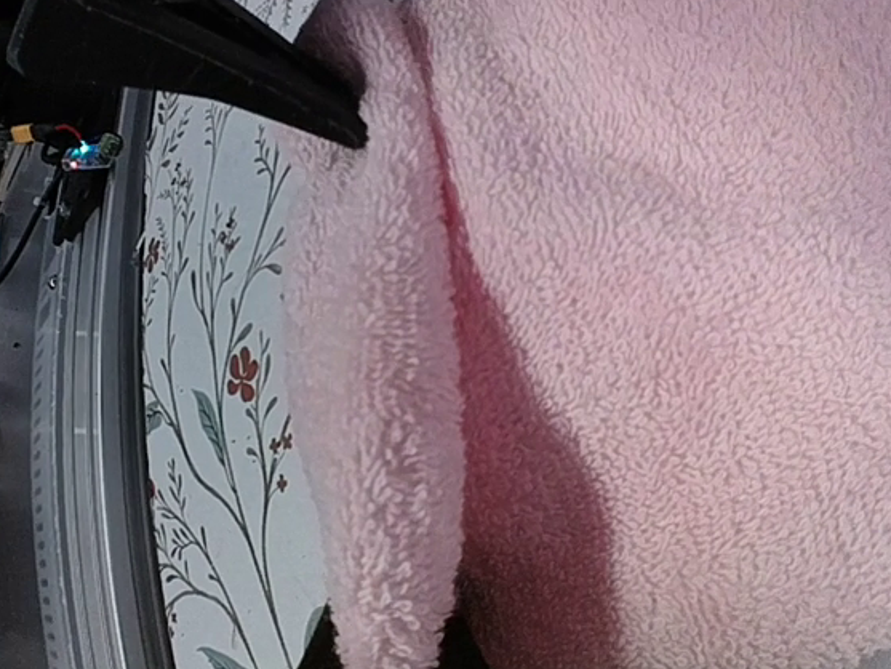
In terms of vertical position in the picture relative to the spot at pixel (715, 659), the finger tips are further up.
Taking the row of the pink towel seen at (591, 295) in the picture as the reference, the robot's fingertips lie below it.
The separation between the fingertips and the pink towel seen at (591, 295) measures 6 cm.
